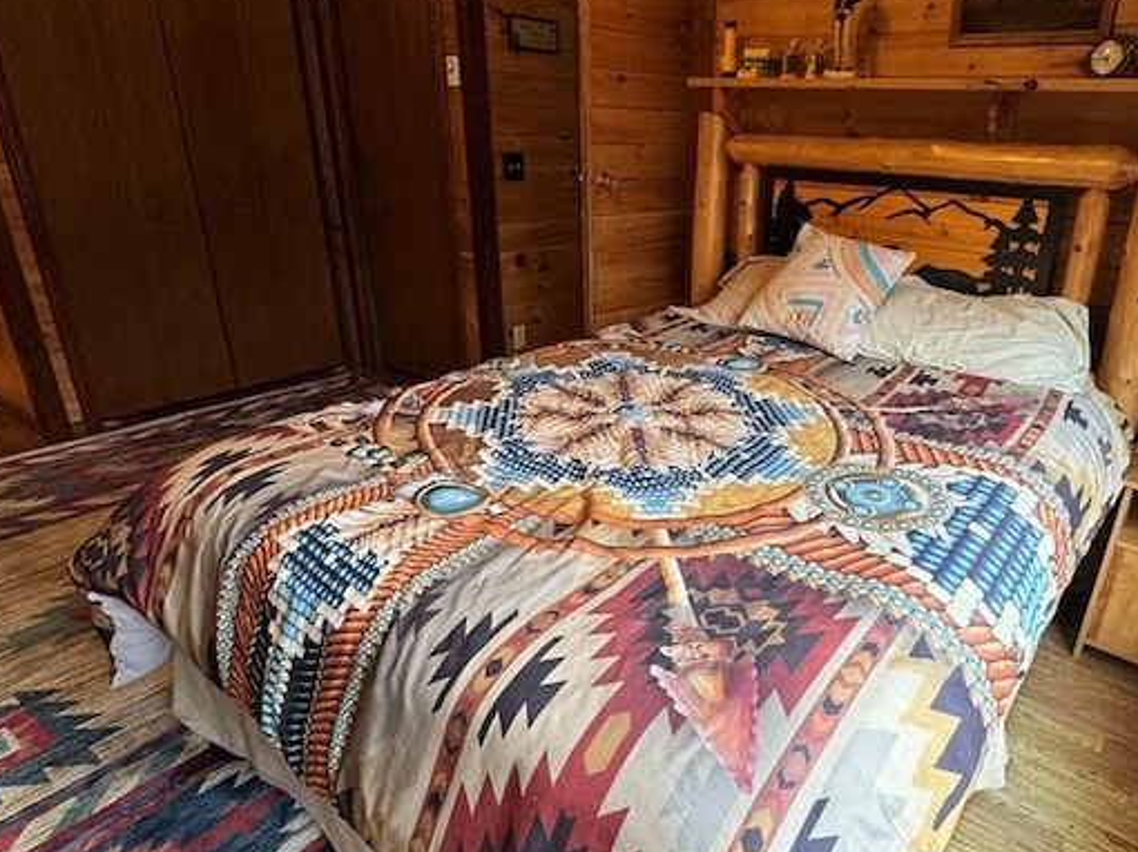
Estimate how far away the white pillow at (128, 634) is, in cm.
186.9
